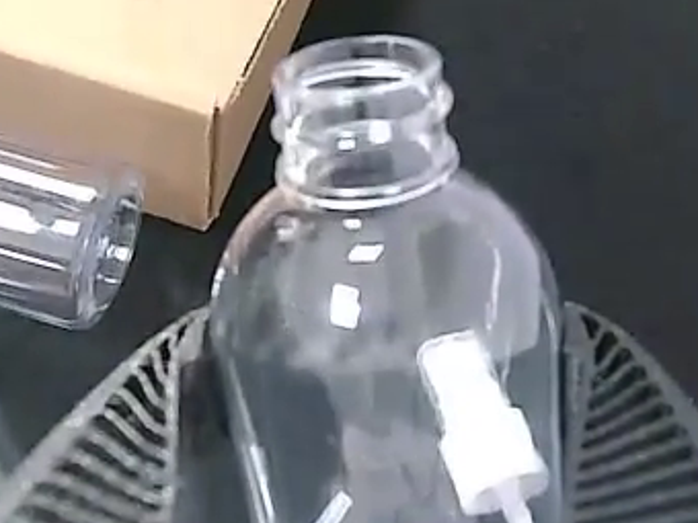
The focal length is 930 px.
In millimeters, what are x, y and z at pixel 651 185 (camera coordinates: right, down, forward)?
(90, -22, 270)

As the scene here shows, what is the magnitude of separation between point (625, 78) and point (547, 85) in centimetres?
2.7

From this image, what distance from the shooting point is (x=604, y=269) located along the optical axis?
0.255m

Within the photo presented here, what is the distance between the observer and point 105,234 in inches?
8.64

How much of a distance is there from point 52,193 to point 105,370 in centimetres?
4.4

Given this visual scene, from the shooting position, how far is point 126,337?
23.1 cm

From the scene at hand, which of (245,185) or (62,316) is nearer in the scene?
(62,316)

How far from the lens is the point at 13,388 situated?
8.77 inches

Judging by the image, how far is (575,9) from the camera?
30.1 cm

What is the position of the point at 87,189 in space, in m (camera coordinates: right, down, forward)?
(-0.061, -0.017, 0.219)

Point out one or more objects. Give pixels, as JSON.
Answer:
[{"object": "upright bottle", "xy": [358, 208]}, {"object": "cardboard box", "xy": [220, 62]}]

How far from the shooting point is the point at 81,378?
22.5cm

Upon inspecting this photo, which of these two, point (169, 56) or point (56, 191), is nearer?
point (56, 191)

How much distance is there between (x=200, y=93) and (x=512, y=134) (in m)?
0.103

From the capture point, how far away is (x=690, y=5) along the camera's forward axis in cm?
30.8

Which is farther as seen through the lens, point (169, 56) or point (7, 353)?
point (169, 56)

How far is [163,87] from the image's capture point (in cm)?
21.3

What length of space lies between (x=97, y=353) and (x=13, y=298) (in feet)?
0.077
